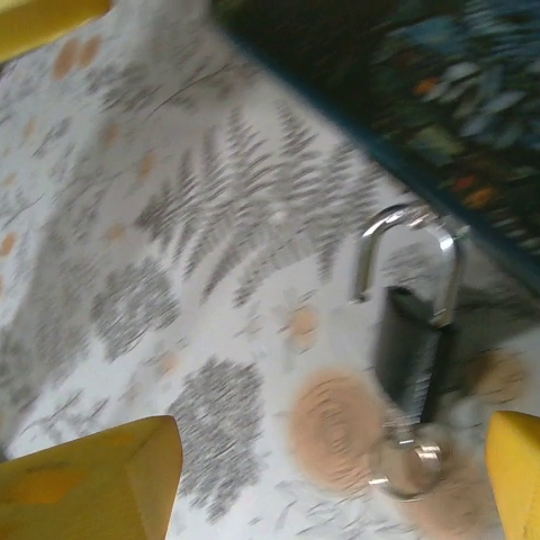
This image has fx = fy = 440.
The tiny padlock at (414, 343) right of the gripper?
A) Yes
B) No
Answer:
A
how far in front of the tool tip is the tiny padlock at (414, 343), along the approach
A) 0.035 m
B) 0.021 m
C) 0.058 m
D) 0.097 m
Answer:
A
